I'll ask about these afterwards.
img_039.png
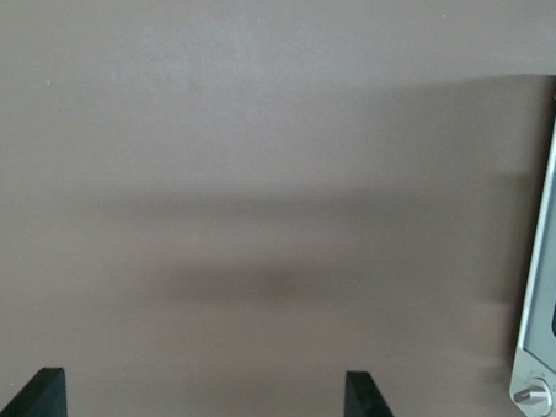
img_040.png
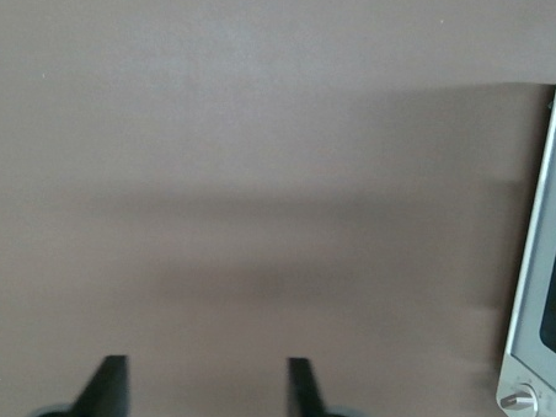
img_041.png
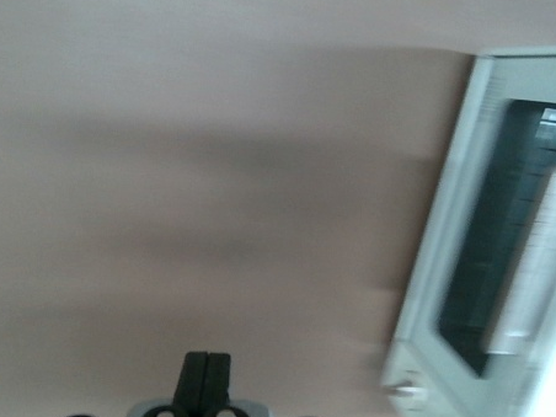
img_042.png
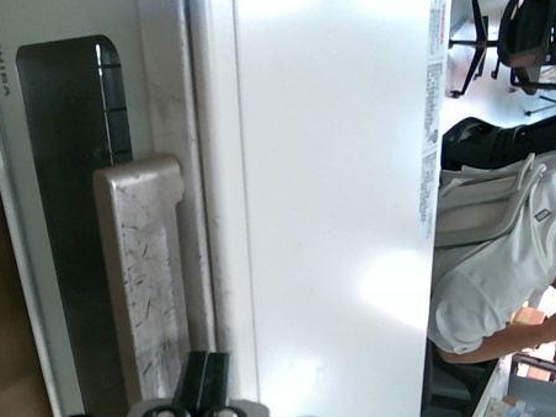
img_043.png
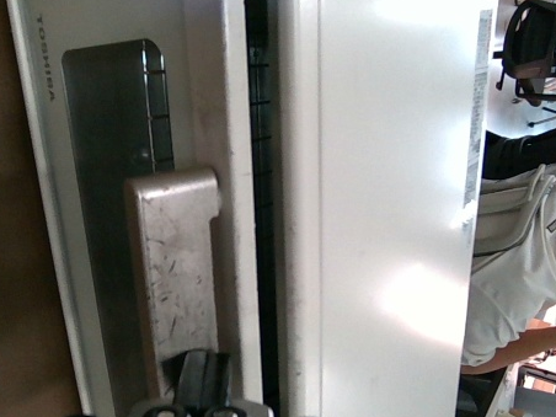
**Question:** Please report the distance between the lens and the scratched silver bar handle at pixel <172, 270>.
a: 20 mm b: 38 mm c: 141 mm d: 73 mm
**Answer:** c

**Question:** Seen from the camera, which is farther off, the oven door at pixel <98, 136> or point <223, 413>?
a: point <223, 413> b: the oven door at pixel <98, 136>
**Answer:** b

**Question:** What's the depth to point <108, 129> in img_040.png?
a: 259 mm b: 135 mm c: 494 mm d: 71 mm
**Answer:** c

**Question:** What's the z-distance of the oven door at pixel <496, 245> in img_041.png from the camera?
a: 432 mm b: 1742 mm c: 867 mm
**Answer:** a

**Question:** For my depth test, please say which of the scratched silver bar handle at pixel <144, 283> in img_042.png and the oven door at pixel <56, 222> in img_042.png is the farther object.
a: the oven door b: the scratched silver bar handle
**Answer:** a

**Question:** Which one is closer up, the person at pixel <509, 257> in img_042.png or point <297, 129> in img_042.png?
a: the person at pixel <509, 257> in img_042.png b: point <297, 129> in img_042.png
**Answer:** b

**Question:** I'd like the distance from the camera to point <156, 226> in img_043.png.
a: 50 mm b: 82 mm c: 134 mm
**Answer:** c

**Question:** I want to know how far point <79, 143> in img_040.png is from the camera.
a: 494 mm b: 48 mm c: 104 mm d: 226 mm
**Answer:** a

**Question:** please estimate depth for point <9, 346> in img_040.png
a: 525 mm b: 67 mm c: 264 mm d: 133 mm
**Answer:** a

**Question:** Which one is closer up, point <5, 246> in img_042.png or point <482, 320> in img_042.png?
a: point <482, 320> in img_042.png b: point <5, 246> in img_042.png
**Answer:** b

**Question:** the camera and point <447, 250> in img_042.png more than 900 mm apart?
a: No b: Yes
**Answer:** b

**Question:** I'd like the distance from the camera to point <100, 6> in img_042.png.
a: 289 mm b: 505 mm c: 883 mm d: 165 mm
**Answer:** d

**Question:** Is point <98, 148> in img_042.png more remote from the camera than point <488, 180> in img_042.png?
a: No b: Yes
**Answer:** a

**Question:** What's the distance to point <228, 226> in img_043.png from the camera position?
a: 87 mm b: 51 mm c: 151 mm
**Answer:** c

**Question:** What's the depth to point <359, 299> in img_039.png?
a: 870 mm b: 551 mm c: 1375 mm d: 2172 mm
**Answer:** b

